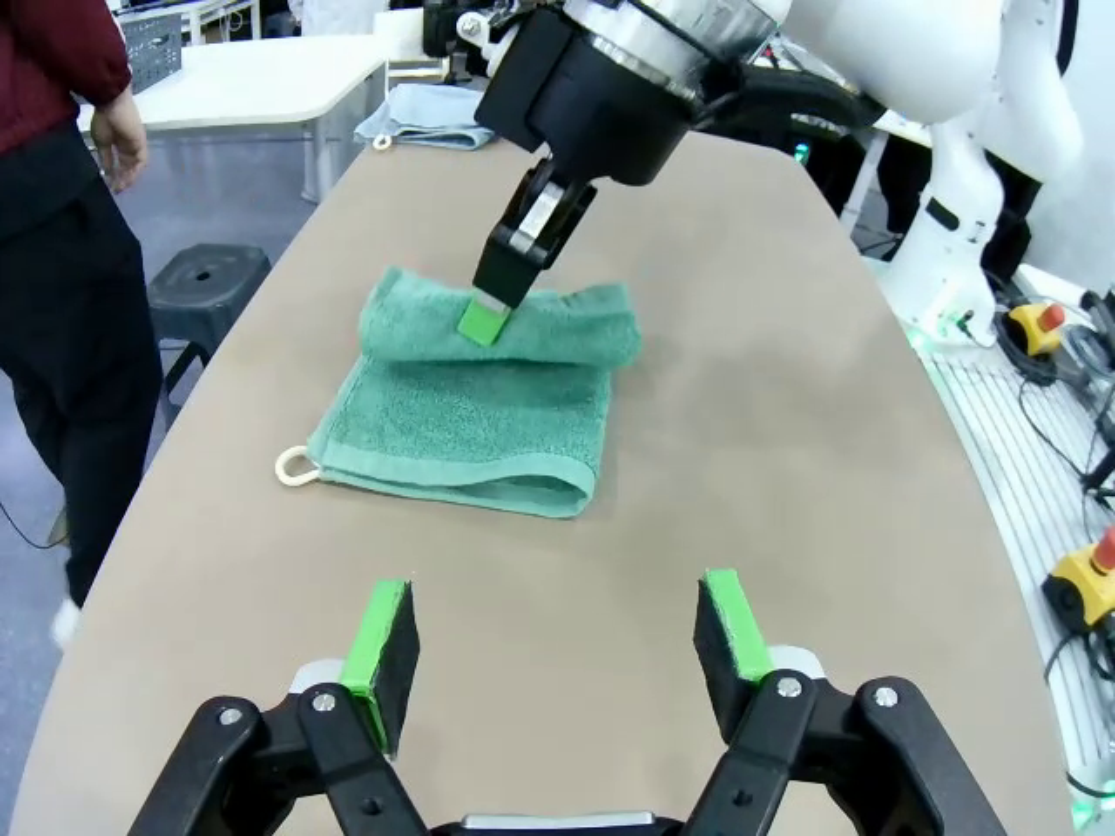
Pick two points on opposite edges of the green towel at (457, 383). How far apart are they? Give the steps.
Actual size ≈ 17.7 cm
Edge pixels: (354, 368), (608, 405)
Apparent size = sqrt((608 - 354)^2 + (405 - 368)^2) = 257 px
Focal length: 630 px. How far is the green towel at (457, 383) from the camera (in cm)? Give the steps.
Distance = focal length * actual size / apparent size = 630 * 17.7 / 257 = 43.4 cm
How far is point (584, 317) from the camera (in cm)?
39.1
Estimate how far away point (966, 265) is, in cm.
74.0
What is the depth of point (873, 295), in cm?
60.3
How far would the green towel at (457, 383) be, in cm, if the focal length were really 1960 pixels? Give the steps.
Distance = focal length * actual size / apparent size = 1960 * 17.7 / 257 = 135.0 cm
